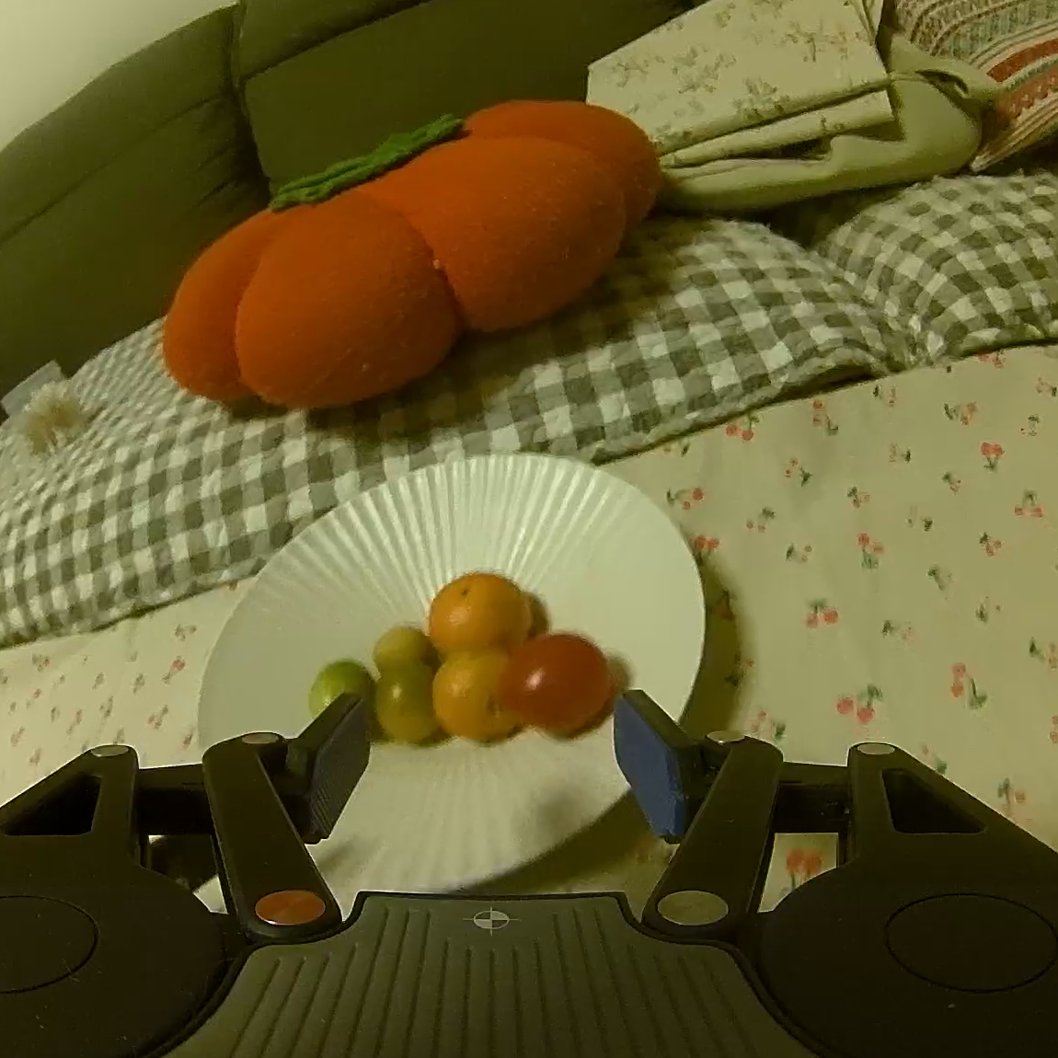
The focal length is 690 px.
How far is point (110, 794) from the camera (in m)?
0.071
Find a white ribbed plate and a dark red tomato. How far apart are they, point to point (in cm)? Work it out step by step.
White ribbed plate: at (454, 813), depth ≈ 22.1 cm
Dark red tomato: at (556, 684), depth ≈ 21.9 cm
Gap across the image ≈ 5.7 cm
Depth gap = 22.1 - 21.9 = 0.2 cm
Total distance = √(gap across the image² + depth gap²) = √(5.7² + 0.2²) = 5.7 cm
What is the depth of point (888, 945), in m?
0.047
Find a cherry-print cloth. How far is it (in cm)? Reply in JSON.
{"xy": [970, 564], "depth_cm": 23.0}
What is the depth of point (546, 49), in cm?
62.5
